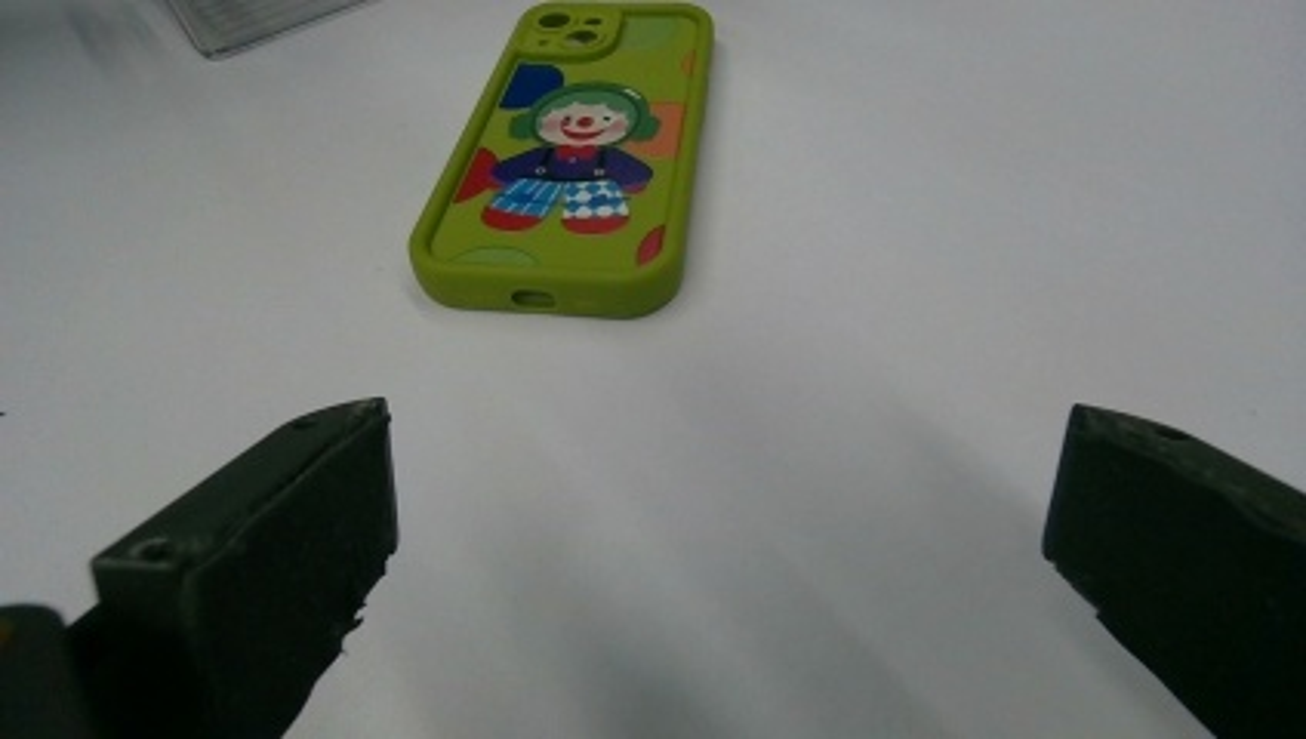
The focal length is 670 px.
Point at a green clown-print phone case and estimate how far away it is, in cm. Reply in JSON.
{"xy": [555, 217], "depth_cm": 18.9}
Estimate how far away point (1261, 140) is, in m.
0.211
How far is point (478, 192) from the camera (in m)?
0.197
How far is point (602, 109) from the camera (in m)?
0.220
